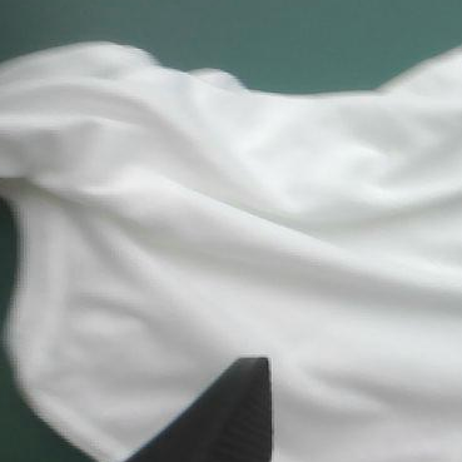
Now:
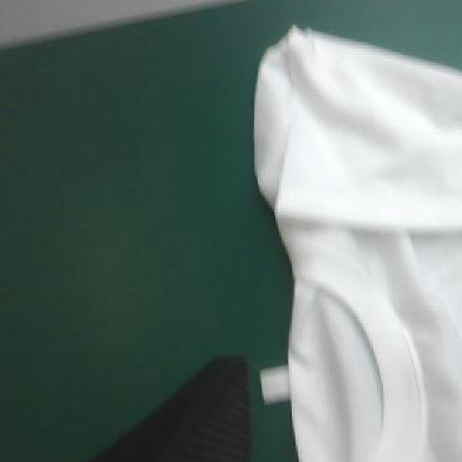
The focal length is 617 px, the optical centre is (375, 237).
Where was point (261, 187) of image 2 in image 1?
out of view
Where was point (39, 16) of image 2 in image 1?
out of view
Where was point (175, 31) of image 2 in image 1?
out of view
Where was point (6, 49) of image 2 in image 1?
out of view
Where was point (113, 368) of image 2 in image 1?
out of view
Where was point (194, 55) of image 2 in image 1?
out of view
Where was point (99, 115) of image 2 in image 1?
out of view
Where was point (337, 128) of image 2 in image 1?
out of view
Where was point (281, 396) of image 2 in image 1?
out of view
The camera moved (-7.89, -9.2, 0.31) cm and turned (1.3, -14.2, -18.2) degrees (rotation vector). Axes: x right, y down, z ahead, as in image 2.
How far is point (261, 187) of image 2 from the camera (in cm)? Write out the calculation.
In image 1: out of view, so can't triangulate
Estimated depth ~ 38.9 cm
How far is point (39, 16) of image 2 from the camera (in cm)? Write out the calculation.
In image 1: out of view, so can't triangulate
Estimated depth ~ 48.9 cm
